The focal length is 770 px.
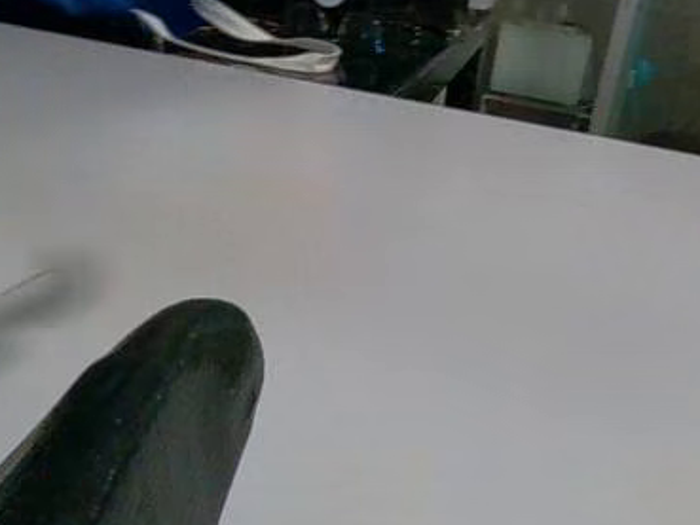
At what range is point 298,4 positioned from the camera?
0.956 metres

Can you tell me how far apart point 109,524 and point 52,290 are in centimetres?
21.3

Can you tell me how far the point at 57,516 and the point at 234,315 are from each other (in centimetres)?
4.1

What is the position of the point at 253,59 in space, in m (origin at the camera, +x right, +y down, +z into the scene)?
(-0.087, -0.187, 0.725)

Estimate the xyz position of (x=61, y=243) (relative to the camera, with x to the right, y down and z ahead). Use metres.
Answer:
(-0.105, -0.007, 0.295)

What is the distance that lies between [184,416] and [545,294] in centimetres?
23.7

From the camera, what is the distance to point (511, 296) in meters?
0.290

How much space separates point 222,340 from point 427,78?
2.656 feet

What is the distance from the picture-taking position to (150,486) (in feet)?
0.227

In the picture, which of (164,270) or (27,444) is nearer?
(27,444)

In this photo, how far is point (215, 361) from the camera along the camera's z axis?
88 mm

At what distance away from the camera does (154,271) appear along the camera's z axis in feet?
0.913

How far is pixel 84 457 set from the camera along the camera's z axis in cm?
6.6

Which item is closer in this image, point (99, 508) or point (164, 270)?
point (99, 508)

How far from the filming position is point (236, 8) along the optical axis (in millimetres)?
987

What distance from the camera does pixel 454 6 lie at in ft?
3.442

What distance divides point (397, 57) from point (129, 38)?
27.1 cm

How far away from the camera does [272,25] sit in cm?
94.3

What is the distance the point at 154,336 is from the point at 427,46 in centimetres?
87.4

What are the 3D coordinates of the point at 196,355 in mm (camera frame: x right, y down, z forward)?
(-16, 10, 84)
